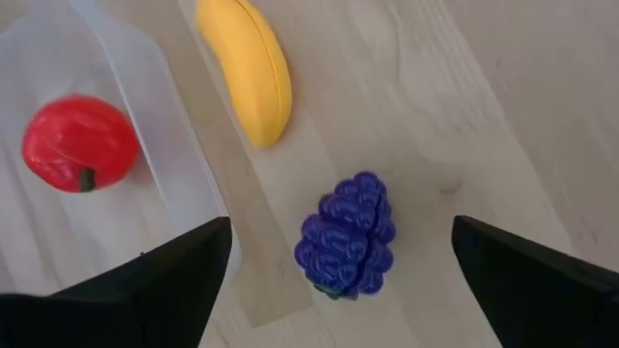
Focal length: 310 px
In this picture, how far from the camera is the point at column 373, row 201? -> About 16.4 centimetres from the camera.
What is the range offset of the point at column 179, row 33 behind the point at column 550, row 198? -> By about 4.9 centimetres.
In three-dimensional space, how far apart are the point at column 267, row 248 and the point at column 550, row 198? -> My estimate is 17.0 centimetres.
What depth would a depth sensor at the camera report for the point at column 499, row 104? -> I'd say 17.5 centimetres.
